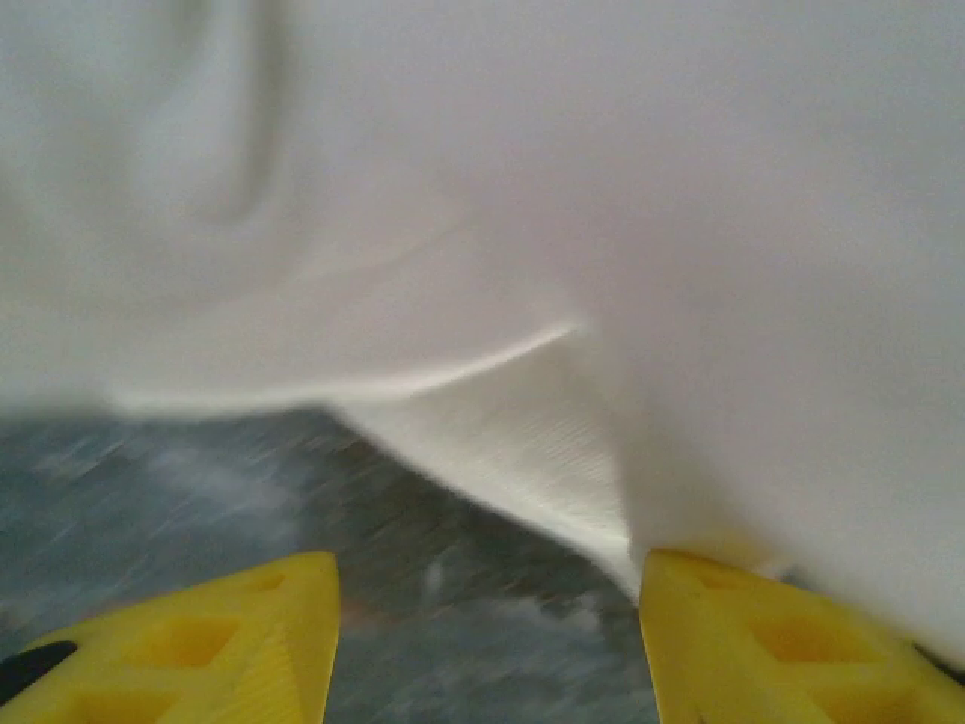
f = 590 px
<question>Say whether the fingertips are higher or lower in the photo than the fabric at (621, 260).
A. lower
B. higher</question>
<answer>A.</answer>
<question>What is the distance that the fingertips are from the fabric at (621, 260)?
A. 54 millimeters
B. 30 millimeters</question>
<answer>A.</answer>
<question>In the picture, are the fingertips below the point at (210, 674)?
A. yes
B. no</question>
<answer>B.</answer>
